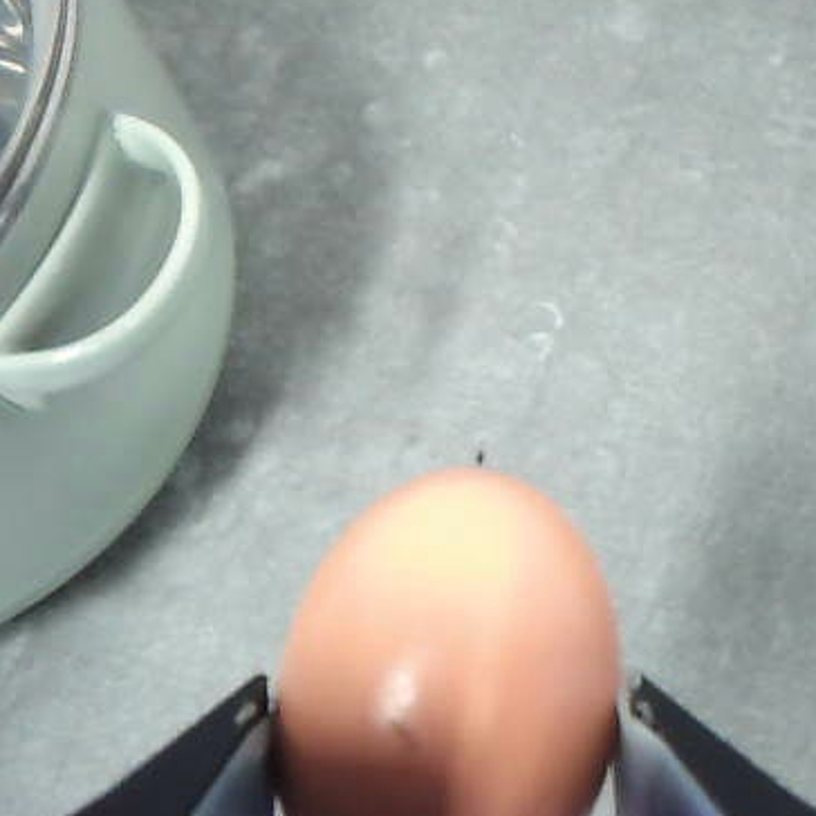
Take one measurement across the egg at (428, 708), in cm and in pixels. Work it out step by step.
Real size ≈ 3.9 cm
Edge pixels: (279, 708), (613, 708)
Size in the image = 613 − 279 = 334 px
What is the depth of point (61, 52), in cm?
23.2
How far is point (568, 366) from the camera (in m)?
0.341
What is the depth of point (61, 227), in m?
0.236
